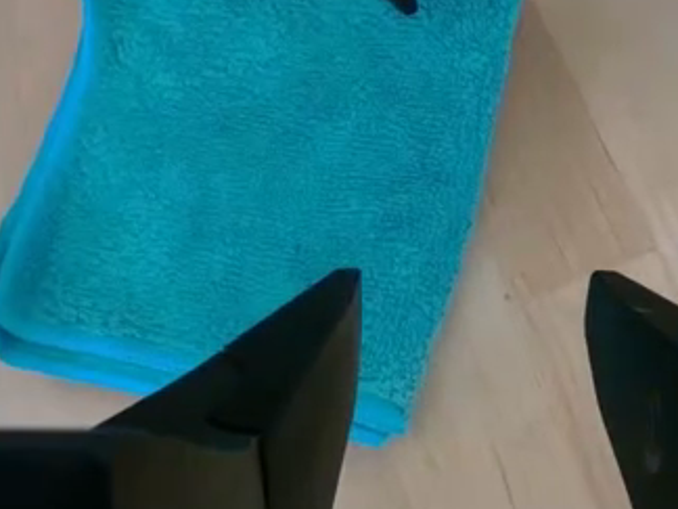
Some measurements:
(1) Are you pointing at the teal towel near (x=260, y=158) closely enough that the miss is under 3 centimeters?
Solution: No
